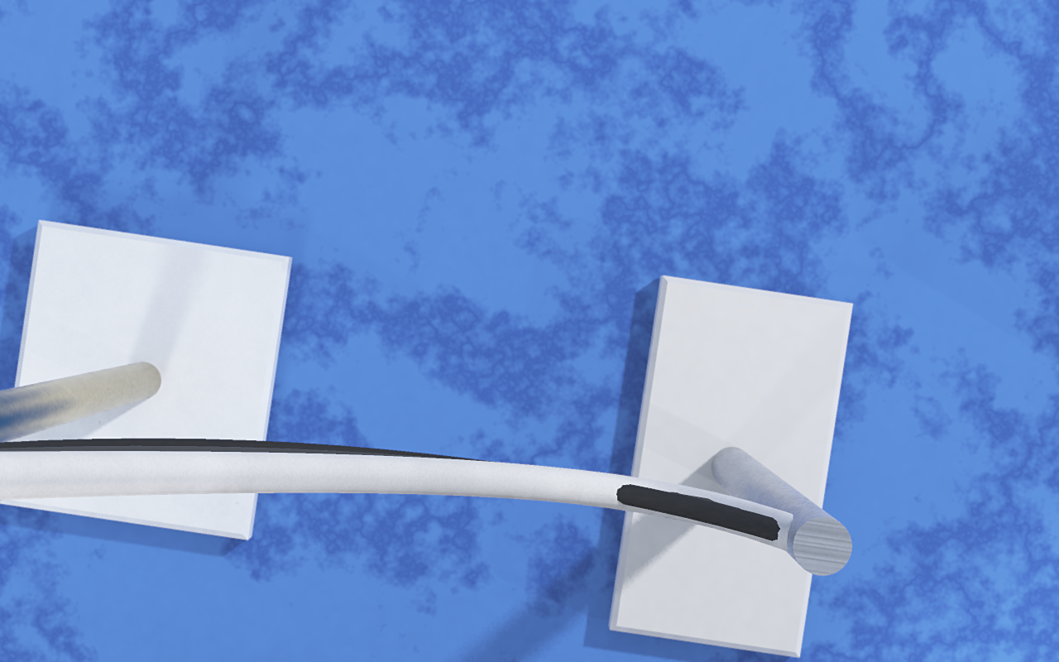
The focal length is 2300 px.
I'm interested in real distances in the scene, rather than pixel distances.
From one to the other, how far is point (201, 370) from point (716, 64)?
0.21 metres

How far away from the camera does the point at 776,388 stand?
806mm

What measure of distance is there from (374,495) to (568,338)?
3.51 inches

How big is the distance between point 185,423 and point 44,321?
6.1cm

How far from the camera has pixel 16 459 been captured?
0.46 m

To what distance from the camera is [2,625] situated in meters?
0.82

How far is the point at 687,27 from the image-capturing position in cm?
81.8

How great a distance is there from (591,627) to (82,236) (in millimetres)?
227

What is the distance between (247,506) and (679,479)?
0.498 feet

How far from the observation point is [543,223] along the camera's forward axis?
0.82 meters

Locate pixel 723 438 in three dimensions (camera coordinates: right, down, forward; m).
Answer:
(0.068, 0.038, 0.806)

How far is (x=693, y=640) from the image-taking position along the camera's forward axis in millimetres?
809

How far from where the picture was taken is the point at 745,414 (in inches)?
31.74

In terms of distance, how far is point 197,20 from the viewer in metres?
0.82

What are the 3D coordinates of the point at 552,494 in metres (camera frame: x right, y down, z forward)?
(0.006, 0.044, 0.623)

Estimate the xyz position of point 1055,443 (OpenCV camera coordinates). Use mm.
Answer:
(188, 40, 822)

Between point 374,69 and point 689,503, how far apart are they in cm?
26.6

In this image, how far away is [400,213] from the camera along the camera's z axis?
2.688ft
